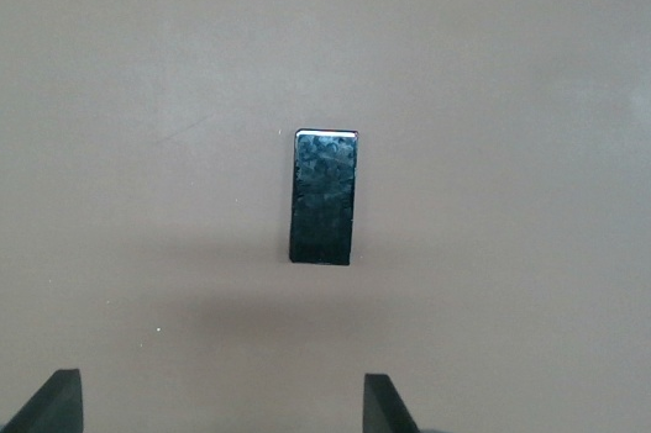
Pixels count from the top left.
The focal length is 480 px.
Which gripper-frame move puts the fingers right at the phone seen at (325, 153)? Measure in centimetres. 9.2 right, 8.0 up and 40.1 forward
